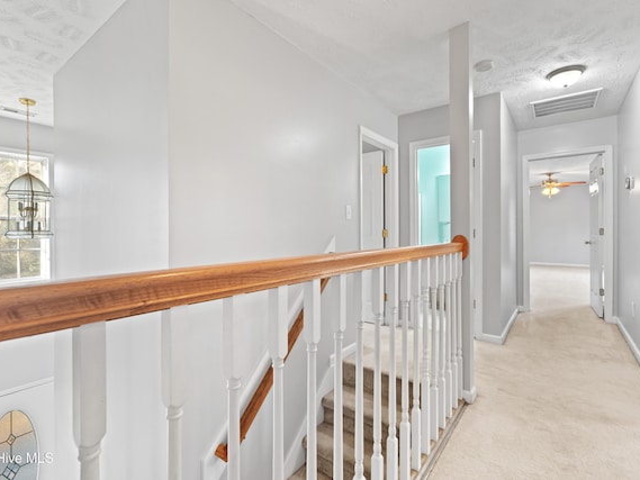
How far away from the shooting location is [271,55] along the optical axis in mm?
2285

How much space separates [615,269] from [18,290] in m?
5.29

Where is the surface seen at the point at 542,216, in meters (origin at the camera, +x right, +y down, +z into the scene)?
(6.72, -0.72, 10.10)

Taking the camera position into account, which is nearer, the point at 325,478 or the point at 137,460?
the point at 137,460

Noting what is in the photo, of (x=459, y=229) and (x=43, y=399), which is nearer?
(x=459, y=229)

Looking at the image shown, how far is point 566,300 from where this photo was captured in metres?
5.24

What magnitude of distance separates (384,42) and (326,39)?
433 millimetres

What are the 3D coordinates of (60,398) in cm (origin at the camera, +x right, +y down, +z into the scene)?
(-199, 121, 245)

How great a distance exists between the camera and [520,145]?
4.58 m

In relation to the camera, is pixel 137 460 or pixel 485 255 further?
pixel 485 255

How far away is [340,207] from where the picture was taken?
3.03m

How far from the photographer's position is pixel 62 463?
2438 millimetres

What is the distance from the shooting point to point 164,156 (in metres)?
1.68

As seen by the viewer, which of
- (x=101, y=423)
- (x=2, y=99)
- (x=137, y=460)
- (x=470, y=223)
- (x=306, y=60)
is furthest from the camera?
(x=2, y=99)

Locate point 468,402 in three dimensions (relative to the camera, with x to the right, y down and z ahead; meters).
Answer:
(0.96, 1.06, 2.15)

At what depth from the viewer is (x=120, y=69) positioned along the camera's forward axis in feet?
6.58

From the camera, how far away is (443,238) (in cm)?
525

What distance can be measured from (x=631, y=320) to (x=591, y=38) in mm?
2555

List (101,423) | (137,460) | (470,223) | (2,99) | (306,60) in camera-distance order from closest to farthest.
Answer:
(101,423)
(137,460)
(470,223)
(306,60)
(2,99)

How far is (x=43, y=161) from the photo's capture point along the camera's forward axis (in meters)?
4.12

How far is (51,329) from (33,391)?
4.46m

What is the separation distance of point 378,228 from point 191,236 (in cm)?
269

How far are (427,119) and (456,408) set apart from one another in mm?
3073
